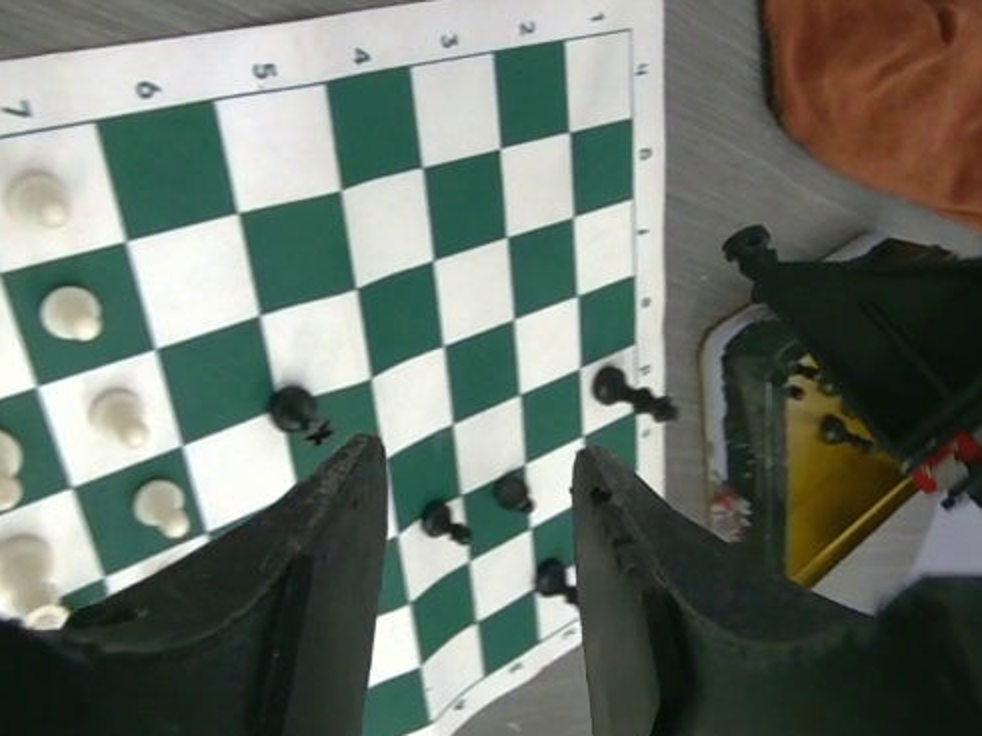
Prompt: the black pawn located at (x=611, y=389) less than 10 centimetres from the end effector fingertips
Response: no

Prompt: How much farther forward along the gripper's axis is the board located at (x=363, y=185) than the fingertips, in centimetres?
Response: Looks like 16.4 centimetres.

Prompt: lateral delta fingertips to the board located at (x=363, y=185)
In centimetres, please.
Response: Roughly 4.3 centimetres to the left for the board located at (x=363, y=185).

